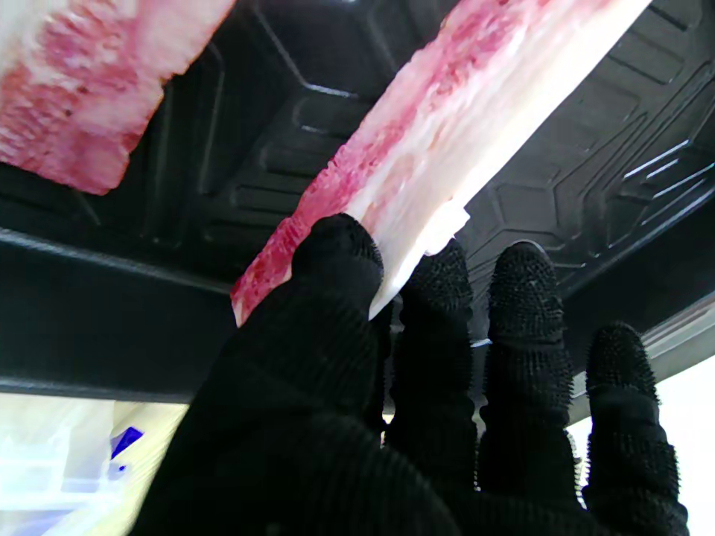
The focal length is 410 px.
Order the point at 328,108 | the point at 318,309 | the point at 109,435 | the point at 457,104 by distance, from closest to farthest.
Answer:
the point at 318,309 < the point at 457,104 < the point at 328,108 < the point at 109,435

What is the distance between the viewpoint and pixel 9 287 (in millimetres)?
155

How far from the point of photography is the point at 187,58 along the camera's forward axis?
0.413 feet

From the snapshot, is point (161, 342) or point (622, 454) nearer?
point (622, 454)

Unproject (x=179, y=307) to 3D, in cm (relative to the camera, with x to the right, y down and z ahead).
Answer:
(-8.1, 1.8, 19.5)

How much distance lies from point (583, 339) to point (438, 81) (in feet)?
0.829

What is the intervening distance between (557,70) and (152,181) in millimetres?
142

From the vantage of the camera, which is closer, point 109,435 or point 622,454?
point 622,454

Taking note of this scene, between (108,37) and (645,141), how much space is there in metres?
0.236

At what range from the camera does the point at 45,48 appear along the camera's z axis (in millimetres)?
119

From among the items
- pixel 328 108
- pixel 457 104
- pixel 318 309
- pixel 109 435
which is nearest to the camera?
pixel 318 309

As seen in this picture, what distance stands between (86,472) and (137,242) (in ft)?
0.442

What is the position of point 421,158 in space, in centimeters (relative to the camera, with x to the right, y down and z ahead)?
(1.9, -3.1, 11.6)

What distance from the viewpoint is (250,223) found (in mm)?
187

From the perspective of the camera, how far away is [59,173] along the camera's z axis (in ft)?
0.486

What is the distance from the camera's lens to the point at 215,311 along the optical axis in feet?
0.676

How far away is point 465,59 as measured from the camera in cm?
11.1

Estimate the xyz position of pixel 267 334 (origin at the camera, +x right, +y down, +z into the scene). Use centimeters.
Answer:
(-1.5, 1.1, 7.1)

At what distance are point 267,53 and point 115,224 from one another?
0.094 meters

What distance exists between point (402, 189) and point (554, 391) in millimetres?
73

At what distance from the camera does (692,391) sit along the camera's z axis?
0.337m

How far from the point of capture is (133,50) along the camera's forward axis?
0.123 m

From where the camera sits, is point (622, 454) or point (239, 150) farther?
point (239, 150)
